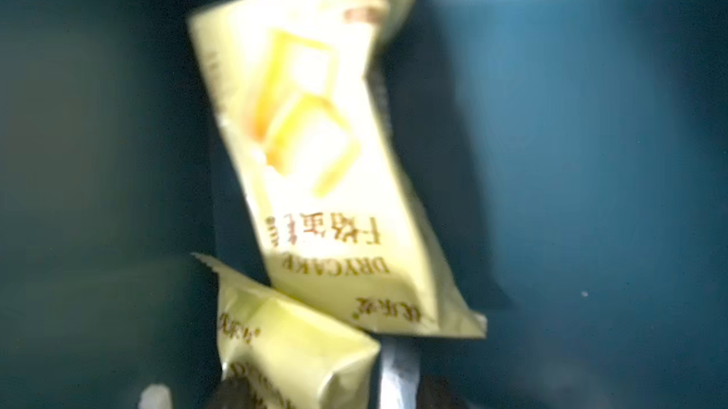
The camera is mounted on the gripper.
Prompt: Estimate the left/right move needed to align the gripper with the pale yellow packet at <284, 45>. Report lengths in millimetres. Digits only. Positive means right.
Response: -9

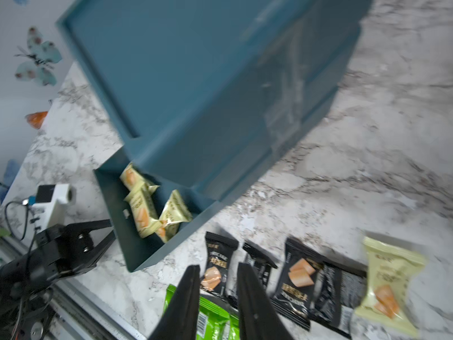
Prompt: Estimate the left/right move needed to align the gripper with the pale yellow packet at <396, 264>. Report lengths in millimetres. Digits only. Use signs: + is right.
Response: +206

